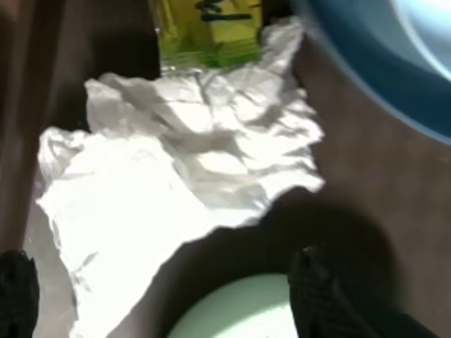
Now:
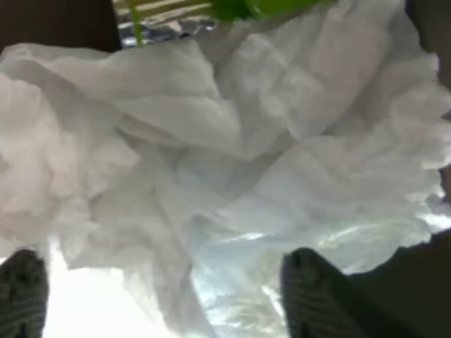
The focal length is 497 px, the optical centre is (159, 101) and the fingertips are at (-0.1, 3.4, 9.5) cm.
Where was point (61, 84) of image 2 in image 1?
[129, 93]
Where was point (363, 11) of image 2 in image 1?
[270, 68]
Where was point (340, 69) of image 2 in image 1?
[260, 94]
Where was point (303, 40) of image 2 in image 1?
[242, 80]
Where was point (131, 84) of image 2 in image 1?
[163, 95]
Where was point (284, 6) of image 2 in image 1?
[232, 63]
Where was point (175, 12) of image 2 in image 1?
[186, 63]
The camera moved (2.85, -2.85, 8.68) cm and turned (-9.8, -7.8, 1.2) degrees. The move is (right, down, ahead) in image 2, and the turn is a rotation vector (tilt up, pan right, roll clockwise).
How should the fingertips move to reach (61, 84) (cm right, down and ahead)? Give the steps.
Match in image 1: (129, 93)
Lens distortion: small
Corrected for the turn = (129, 93) rotated by (9.8, 7.8, -1.2) degrees = (196, 7)
Parallax in x = 196 - 61 = 135 px
Pixels from centre = 196 - 159 = 37 px
Depth = (focal length · move right - pixels from centre · move ahead) / parallax = (497 · 2.85 - 37 · 8.68) / 135 = (1416.45 - 321.16) / 135 = 1095.29 / 135 = 8.1 cm
Right of the camera = (x - centre x) · depth / focal length = (61 - 159) · 8.1 / 497 = -1.6 cm
Down from the camera = (y - centre y) · depth / focal length = (84 - 101) · 8.1 / 497 = -0.3 cm
From the fingertips = (right, down, depth) - fingertips = (-1.6, -0.3, 8.1) - (-0.1, 3.4, 9.5) = (-1.5, -3.7, -1.4) cm
Between the fingers? no
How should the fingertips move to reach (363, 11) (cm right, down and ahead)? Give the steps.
Match in image 1: (270, 68)
Lens distortion: small
Corrected for the turn = (270, 68) rotated by (9.8, 7.8, -1.2) degrees = (346, -26)
Parallax in y = -26 - 11 = -37 px
Pixels from centre = -26 - 101 = -127 px
Depth = (focal length · move down - pixels from centre · move ahead) / parallax = (497 · (-2.85) - (-127) · 8.68) / (-37) = (-1416.45 - (-1102.36)) / (-37) = -314.09 / (-37) = 8.5 cm
Right of the camera = (x - centre x) · depth / focal length = (363 - 159) · 8.5 / 497 = 3.5 cm
Down from the camera = (y - centre y) · depth / focal length = (11 - 101) · 8.5 / 497 = -1.5 cm
From the fingertips = (right, down, depth) - fingertips = (3.5, -1.5, 8.5) - (-0.1, 3.4, 9.5) = (3.6, -4.9, -1.0) cm
Between the fingers? no
